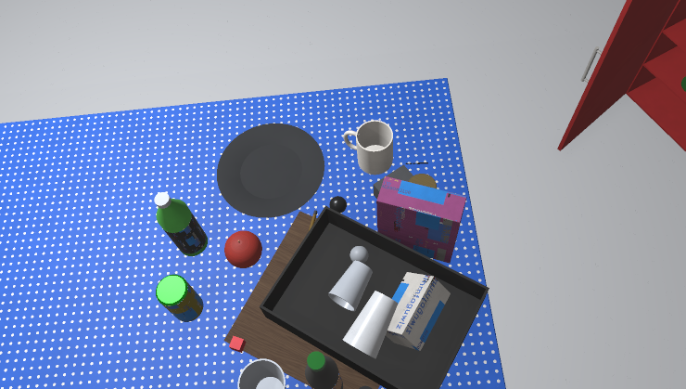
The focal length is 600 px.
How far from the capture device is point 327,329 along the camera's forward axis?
1246mm

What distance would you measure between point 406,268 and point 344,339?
231 millimetres

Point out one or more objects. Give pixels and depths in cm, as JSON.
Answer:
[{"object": "bottle", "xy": [323, 377], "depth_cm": 103.6}, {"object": "plate", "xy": [270, 170], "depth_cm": 143.6}, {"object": "cup", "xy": [262, 384], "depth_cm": 120.2}]

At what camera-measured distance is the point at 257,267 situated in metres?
1.325

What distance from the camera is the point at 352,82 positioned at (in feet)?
8.076

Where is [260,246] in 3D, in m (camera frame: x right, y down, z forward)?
(-0.179, 0.113, 1.299)

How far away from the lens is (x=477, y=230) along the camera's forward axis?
2.118 m

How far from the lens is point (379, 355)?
1215 mm

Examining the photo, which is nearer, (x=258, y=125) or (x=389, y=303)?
(x=389, y=303)

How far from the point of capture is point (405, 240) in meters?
1.271

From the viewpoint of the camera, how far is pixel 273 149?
1464mm

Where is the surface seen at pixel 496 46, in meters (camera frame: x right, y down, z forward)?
(0.633, -0.608, 2.495)

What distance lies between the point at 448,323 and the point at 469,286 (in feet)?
0.291

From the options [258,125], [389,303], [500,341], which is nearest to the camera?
[389,303]

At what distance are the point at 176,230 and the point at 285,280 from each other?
24.9cm

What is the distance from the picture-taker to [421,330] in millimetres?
1164

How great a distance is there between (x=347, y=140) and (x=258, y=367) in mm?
553

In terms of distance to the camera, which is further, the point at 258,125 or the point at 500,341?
the point at 500,341
